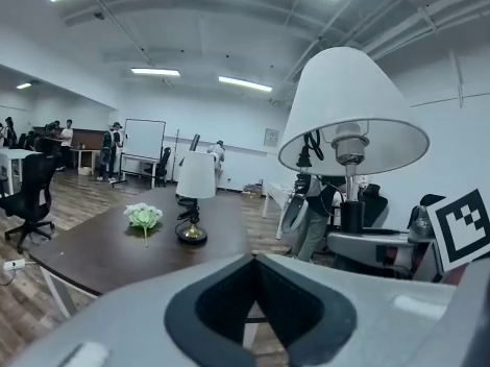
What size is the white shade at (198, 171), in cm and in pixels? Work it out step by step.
True span ~ 16.4 cm
Edges: (195, 197), (201, 152)
Span in pixels = sqrt((201 - 195)**2 + (197 - 152)**2) = 45 px
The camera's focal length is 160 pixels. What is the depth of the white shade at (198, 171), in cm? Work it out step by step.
Depth = focal length * true span / span in pixels = 160 * 16.4 / 45 = 58.3 cm
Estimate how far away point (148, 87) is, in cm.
380.8
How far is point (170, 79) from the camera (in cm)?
375.2
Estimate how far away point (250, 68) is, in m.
3.26
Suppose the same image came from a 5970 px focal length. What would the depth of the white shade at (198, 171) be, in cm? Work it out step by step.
Depth = focal length * true span / span in pixels = 5970 * 16.4 / 45 = 2175.7 cm
